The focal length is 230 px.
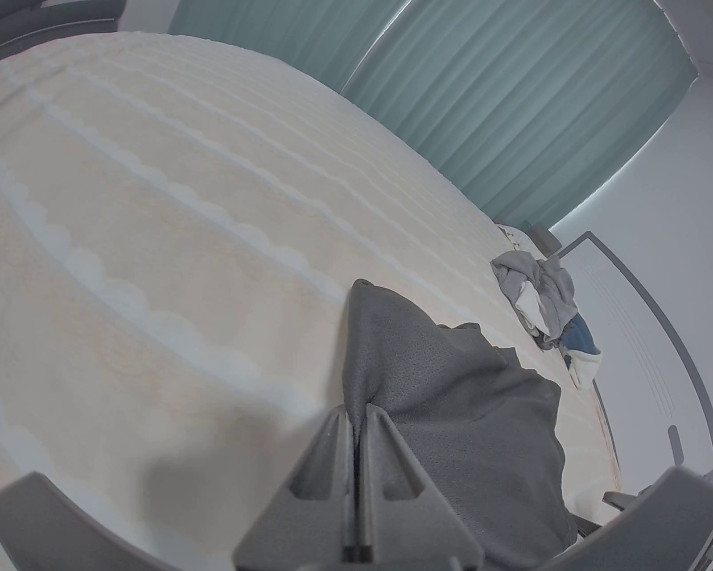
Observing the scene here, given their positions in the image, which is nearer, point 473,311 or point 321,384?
point 321,384

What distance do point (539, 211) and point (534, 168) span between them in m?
0.342

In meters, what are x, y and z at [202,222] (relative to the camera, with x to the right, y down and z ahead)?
(-0.093, -0.038, 0.122)

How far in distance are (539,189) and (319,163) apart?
1747 millimetres

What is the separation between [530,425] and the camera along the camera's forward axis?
158 mm

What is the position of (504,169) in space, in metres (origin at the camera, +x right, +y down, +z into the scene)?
(0.970, -0.765, 1.271)

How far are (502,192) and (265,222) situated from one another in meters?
1.733

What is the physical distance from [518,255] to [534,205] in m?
1.380

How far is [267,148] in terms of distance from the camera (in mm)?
214

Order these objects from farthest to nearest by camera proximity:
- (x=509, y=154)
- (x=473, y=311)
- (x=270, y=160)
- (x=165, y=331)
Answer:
(x=509, y=154)
(x=473, y=311)
(x=270, y=160)
(x=165, y=331)

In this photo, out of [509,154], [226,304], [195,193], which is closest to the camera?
[226,304]

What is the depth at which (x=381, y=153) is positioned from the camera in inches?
20.02

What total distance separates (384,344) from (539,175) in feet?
5.943

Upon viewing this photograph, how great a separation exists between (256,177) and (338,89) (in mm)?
1492

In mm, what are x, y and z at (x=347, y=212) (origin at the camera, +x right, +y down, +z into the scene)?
(-9, -73, 226)

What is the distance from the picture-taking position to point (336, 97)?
823mm

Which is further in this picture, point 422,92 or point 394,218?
point 422,92

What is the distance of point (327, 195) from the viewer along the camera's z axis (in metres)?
0.224

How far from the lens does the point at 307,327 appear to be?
0.126 m

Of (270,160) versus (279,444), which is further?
(270,160)

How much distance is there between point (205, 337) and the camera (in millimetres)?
90

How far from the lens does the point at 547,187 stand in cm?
125.3

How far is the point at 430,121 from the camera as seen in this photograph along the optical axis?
3.933 feet
